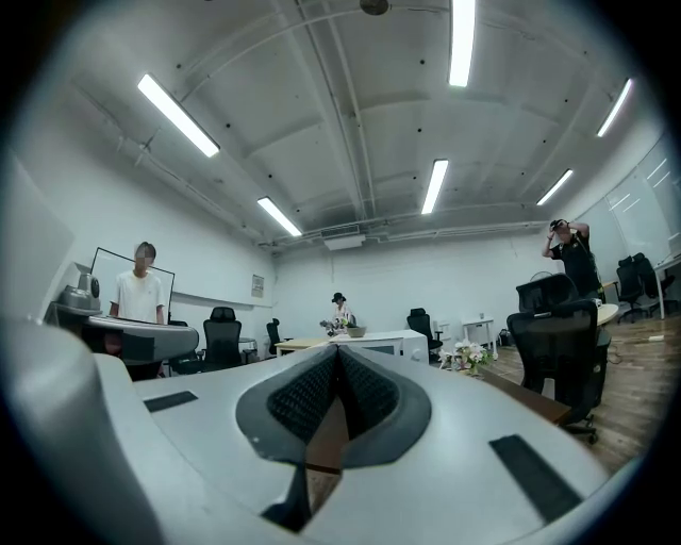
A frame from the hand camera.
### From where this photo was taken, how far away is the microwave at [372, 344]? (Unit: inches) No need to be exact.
Approximately 27 inches.

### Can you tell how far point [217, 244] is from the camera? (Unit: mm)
The camera is 2818 millimeters from point [217, 244].

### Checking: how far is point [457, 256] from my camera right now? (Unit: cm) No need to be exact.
It's about 344 centimeters away.

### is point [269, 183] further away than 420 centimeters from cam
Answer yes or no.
No

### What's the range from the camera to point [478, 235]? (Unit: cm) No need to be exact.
Somewhere near 338 centimeters.

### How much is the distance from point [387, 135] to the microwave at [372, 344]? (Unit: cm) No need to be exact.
They're about 285 centimeters apart.

